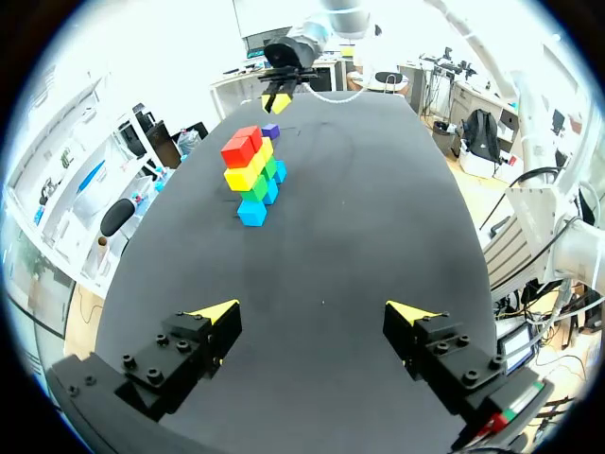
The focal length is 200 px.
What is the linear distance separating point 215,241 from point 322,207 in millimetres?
177

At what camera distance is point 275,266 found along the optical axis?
0.25 m

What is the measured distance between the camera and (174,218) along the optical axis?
1.091 ft

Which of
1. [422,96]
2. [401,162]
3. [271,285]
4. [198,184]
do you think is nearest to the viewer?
[271,285]

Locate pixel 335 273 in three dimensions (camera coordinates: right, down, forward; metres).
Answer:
(0.029, 0.051, 0.237)

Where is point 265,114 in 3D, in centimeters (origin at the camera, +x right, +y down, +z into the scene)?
(-15.5, -39.0, 57.3)

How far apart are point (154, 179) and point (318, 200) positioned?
65.37 inches

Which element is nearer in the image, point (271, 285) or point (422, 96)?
point (271, 285)

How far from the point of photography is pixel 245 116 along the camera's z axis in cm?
59.9

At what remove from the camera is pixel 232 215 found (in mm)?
315

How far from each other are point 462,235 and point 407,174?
0.496 feet

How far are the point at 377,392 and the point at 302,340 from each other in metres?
0.10

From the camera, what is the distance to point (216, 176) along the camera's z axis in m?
0.39

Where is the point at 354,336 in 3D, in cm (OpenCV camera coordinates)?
(4.7, 11.3, 19.0)

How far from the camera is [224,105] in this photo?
2.50 meters

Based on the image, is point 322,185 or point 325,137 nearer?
point 322,185

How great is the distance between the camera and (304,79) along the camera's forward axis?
324mm

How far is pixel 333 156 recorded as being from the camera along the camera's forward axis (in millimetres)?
377

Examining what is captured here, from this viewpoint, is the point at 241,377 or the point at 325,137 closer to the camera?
the point at 241,377

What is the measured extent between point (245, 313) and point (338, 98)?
2.332ft

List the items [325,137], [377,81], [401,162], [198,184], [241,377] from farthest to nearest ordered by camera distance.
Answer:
[377,81] → [325,137] → [198,184] → [401,162] → [241,377]

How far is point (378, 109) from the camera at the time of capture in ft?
1.69

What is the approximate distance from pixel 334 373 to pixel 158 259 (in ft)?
1.09
